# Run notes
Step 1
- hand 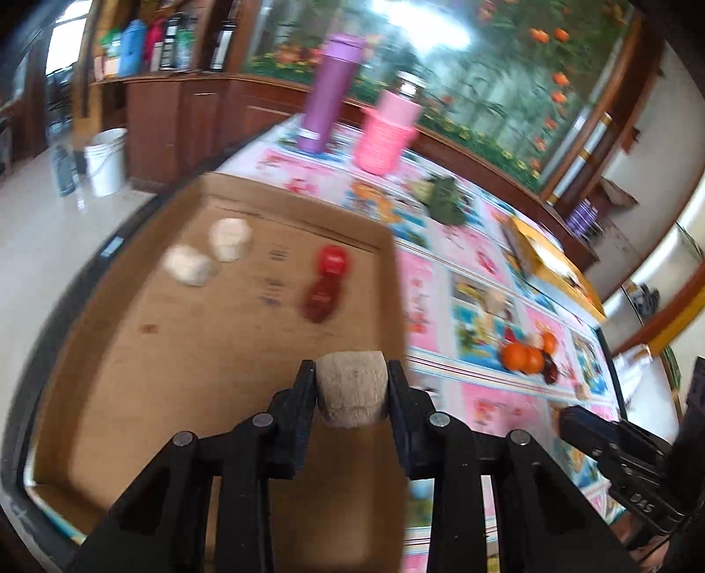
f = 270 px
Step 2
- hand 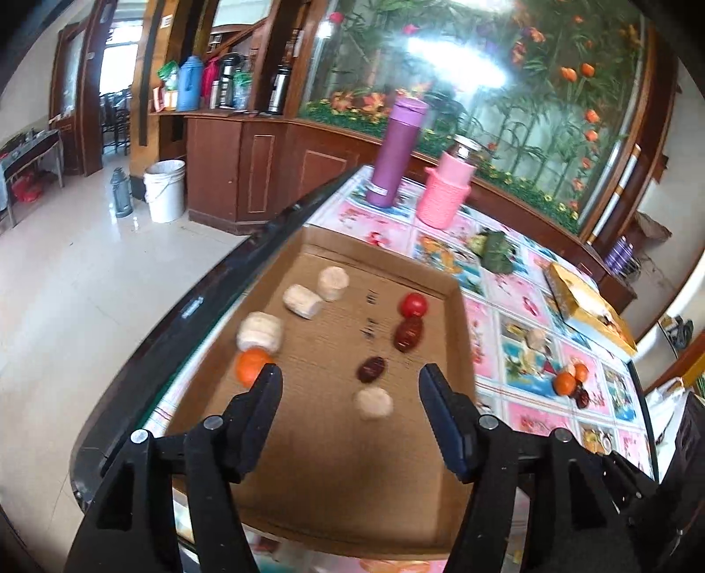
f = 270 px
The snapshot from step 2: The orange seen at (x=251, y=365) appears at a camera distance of 183 millimeters.
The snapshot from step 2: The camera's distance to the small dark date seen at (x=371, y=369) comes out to 219 millimeters.
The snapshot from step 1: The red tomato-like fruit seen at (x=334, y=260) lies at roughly 222 millimeters from the camera.
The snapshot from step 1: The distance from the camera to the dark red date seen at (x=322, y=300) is 193 millimeters.
